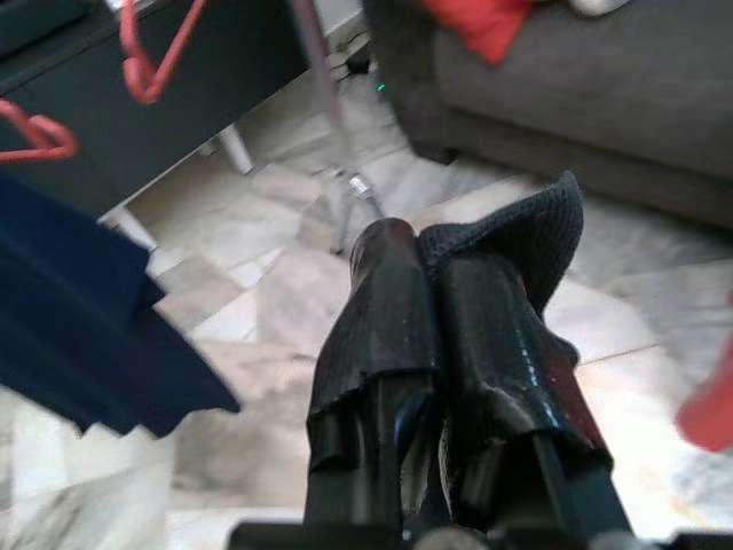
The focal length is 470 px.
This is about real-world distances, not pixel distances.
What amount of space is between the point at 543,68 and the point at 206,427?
0.932m

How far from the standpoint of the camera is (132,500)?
864 mm

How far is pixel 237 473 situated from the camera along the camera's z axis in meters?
0.848

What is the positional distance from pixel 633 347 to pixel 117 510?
990 millimetres

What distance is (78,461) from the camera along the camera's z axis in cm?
94.3

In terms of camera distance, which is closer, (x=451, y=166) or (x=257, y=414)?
(x=257, y=414)

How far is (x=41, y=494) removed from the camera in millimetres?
916

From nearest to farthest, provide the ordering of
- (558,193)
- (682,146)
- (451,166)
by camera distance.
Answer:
(558,193) → (682,146) → (451,166)

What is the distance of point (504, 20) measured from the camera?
0.823 metres

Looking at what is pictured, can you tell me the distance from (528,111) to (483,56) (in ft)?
0.445

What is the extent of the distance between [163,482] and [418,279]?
97.8cm

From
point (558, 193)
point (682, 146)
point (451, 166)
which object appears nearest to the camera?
point (558, 193)

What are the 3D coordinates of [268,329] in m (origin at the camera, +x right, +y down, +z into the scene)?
(-0.219, 0.132, 1.037)

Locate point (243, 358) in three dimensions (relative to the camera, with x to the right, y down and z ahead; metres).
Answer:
(-0.267, 0.191, 1.006)

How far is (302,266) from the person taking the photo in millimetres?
1133

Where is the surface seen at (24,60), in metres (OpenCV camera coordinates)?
(-0.686, -0.421, 0.934)

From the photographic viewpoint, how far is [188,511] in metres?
0.827

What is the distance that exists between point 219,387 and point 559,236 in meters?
0.728

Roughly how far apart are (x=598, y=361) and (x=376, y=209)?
48.2cm

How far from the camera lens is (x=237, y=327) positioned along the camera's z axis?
1.064 metres

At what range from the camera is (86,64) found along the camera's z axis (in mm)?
949

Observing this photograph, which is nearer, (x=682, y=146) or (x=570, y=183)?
(x=570, y=183)

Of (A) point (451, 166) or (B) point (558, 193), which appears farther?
(A) point (451, 166)
